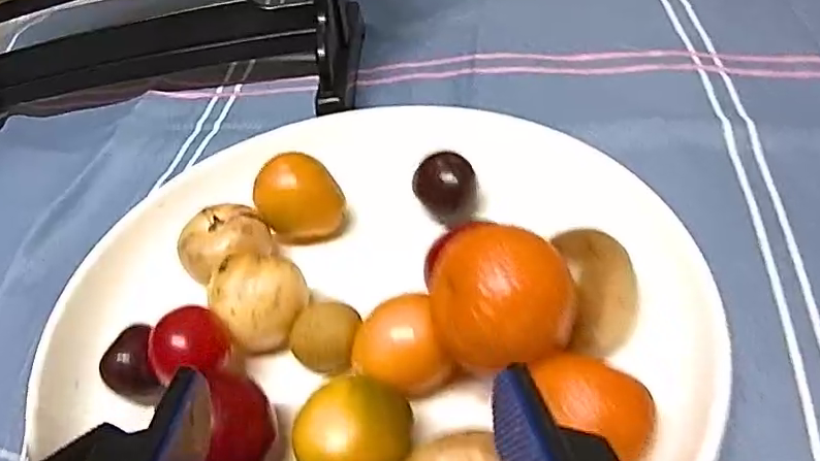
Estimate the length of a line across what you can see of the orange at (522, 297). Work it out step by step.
True size ≈ 4.2 cm
Edges: (430, 297), (574, 297)
Size in the image = 574 − 430 = 144 px
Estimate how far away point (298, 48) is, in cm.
39.0
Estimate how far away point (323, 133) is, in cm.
30.5
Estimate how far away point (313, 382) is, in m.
0.230
